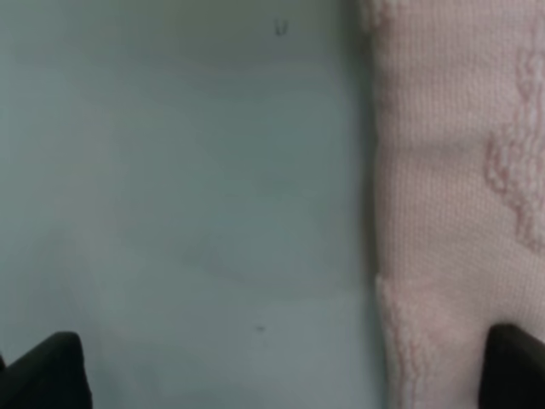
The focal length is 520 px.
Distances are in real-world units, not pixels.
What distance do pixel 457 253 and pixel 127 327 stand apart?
8.3cm

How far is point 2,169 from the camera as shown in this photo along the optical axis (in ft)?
0.402

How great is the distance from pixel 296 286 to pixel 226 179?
3.1 centimetres

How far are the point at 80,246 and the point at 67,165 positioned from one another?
0.020m

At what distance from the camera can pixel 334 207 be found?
11.5 cm

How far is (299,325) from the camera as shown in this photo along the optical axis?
12.8cm

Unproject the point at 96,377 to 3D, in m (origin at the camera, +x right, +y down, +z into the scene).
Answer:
(-0.048, 0.046, 0.141)

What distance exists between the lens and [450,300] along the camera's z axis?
0.115 m

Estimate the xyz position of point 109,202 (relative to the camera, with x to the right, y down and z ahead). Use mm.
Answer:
(-39, -1, 122)

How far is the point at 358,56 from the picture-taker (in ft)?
0.340

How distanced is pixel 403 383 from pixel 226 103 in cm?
7.5

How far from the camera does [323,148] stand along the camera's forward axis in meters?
0.111

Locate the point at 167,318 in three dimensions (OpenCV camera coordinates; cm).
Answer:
(-2.7, 2.8, 13.2)

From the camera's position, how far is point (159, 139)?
0.377 feet

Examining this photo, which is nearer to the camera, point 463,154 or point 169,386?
point 463,154

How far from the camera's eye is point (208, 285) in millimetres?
127

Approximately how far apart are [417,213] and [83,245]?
79mm

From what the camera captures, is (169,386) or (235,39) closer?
(235,39)

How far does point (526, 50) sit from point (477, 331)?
0.196 feet

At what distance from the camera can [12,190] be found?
124 mm
